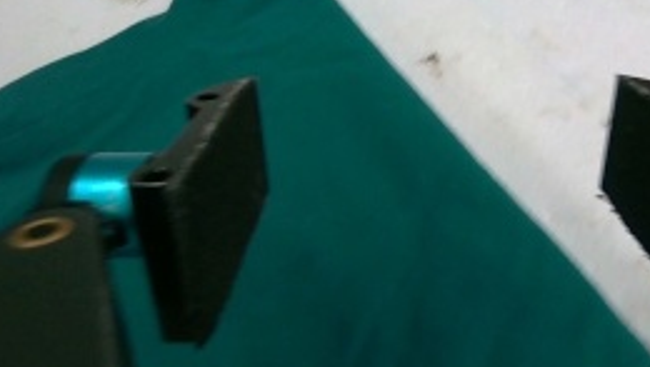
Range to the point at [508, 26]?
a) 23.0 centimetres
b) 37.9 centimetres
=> a) 23.0 centimetres
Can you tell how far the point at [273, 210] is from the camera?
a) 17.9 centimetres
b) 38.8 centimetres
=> a) 17.9 centimetres
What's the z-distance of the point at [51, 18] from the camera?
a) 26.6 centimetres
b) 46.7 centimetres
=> a) 26.6 centimetres
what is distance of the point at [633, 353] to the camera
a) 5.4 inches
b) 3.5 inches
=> a) 5.4 inches
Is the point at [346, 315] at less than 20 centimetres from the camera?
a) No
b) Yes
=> b) Yes
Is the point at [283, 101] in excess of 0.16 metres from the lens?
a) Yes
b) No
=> a) Yes
